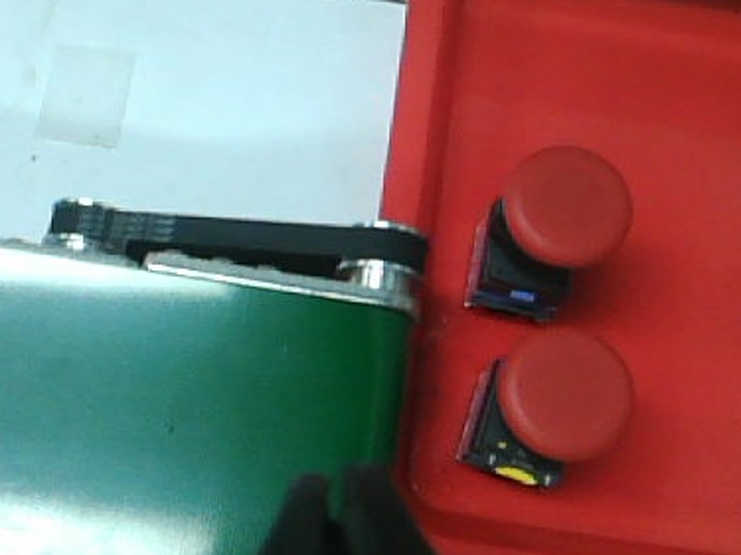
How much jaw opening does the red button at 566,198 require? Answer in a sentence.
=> The breadth of the red button at 566,198 is about 3.7 cm.
